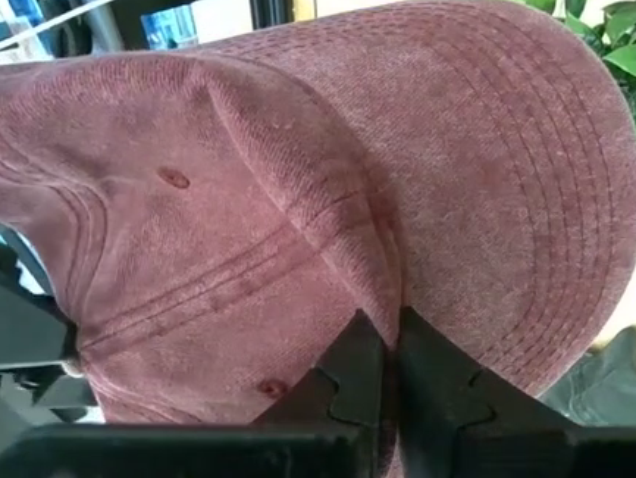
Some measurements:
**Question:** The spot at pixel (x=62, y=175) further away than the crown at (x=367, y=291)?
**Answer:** Yep

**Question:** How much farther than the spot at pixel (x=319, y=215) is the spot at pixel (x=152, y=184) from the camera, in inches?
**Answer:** 1.0

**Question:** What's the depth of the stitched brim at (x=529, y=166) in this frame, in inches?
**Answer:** 4.6

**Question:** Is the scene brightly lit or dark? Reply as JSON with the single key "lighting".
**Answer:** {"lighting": "brightly lit"}

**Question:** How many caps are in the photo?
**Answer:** Just one

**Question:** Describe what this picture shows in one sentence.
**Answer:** A faded dusty-red baseball cap with a stitched brim fills most of the view, with black gripper fingers at the bottom edge and green leaves in the top right corner.

